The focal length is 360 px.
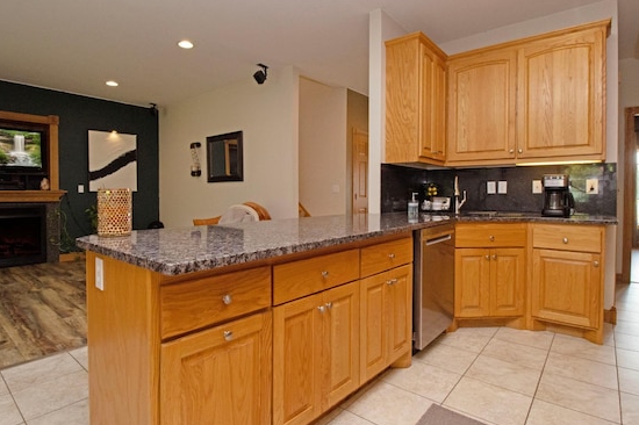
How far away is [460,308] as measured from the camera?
2.86 m

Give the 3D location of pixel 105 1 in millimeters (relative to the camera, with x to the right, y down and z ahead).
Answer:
(-1761, -1732, 2894)

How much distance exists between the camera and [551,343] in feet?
8.79

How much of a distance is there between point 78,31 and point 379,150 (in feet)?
10.3

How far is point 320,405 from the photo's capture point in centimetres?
159

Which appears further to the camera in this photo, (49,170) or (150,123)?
(150,123)

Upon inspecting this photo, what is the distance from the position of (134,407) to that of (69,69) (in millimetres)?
4927

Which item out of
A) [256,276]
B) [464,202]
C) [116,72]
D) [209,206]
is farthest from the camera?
[209,206]

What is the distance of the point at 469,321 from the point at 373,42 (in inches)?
96.6

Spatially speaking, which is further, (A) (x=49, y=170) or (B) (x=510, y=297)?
(A) (x=49, y=170)

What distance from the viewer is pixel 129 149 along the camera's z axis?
20.6ft

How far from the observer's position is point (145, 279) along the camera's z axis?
103 cm

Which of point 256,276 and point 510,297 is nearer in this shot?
point 256,276

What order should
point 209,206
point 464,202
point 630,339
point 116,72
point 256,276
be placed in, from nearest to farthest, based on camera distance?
1. point 256,276
2. point 630,339
3. point 464,202
4. point 116,72
5. point 209,206

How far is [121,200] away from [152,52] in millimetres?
3332

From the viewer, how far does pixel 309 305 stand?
4.93ft

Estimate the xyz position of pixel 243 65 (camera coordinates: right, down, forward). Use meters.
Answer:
(-0.96, -1.85, 4.48)

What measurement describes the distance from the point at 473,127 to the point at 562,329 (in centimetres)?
178

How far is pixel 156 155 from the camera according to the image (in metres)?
6.69

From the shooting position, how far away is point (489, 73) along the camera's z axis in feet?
10.4

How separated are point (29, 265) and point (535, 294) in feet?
21.0

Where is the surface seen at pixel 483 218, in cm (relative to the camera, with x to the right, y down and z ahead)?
(125, 5, 281)

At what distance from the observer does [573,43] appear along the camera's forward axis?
2.82 meters
